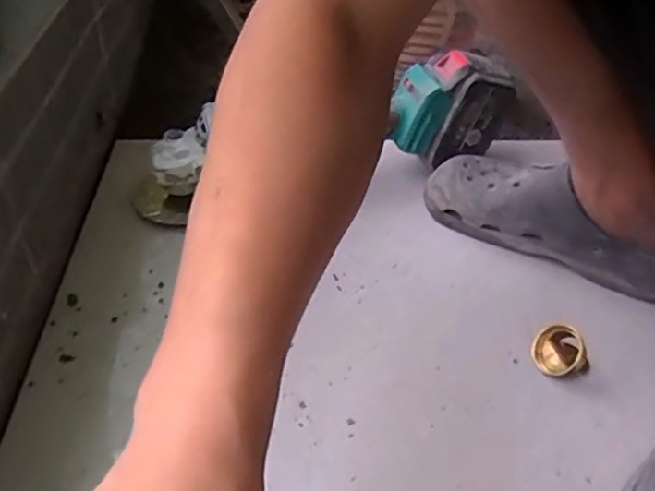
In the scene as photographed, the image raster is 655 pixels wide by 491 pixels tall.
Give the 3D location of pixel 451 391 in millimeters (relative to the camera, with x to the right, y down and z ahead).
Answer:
(96, 113, 471)

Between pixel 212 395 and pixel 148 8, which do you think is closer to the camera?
pixel 212 395

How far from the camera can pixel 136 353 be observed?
1.583 ft

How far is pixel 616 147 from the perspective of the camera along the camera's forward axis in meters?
0.47

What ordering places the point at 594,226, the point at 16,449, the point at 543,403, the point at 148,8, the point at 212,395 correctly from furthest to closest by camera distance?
the point at 148,8
the point at 594,226
the point at 543,403
the point at 16,449
the point at 212,395

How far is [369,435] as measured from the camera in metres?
0.44

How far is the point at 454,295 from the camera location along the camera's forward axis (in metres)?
0.55

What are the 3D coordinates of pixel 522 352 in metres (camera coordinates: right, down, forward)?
(0.160, 0.088, 0.501)

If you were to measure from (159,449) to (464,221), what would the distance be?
17.72 inches

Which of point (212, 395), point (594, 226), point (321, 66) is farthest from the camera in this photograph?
point (594, 226)

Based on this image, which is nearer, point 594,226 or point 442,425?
point 442,425

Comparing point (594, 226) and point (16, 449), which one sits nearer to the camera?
point (16, 449)

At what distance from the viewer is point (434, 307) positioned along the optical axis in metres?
0.53

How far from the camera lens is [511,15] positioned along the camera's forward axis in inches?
15.94

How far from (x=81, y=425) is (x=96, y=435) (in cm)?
1.4

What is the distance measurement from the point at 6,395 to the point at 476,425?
340 mm

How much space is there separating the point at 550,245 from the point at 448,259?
9.3 cm

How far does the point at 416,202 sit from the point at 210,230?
0.41 metres

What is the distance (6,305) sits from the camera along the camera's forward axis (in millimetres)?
439

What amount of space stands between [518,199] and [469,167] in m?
0.07

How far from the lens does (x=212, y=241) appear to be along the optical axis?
0.835 ft

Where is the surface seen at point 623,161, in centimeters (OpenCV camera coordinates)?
(23.0, -6.6, 47.4)

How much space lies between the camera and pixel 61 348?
0.49 m
